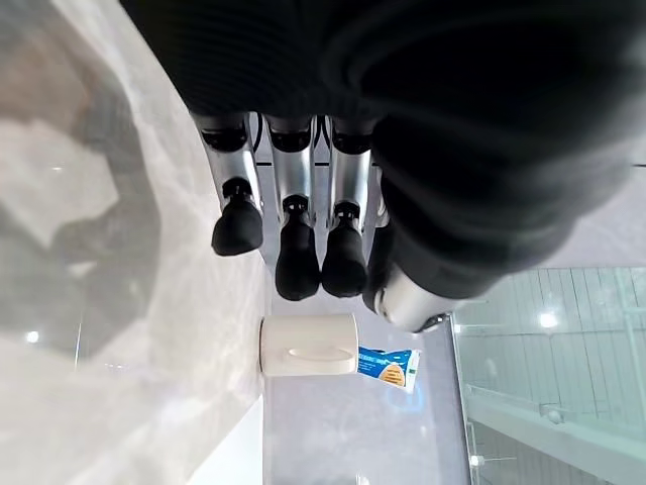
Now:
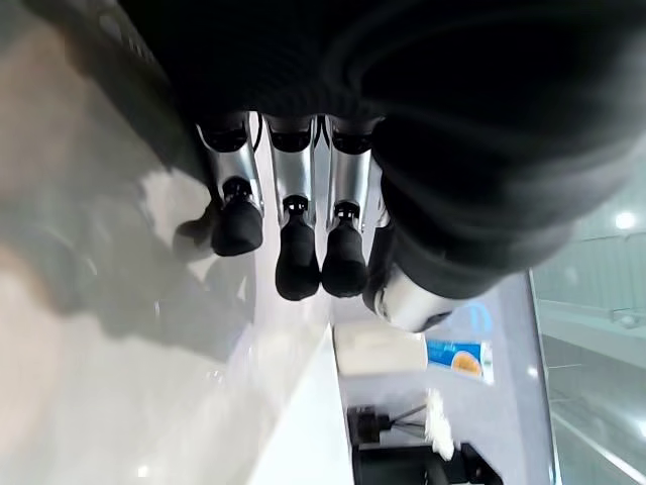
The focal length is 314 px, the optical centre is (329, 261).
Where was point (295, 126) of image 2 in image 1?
on the gripper
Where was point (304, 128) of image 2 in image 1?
on the gripper
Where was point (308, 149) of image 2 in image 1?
on the gripper
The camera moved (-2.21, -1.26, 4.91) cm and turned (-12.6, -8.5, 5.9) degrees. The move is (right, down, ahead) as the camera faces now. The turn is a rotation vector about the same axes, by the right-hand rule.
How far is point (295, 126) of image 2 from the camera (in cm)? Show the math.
In image 1: it moves with the camera, so can't triangulate
Depth by eye: about 11.4 cm
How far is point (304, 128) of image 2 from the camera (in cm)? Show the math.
In image 1: it moves with the camera, so can't triangulate
Depth by eye: about 11.7 cm
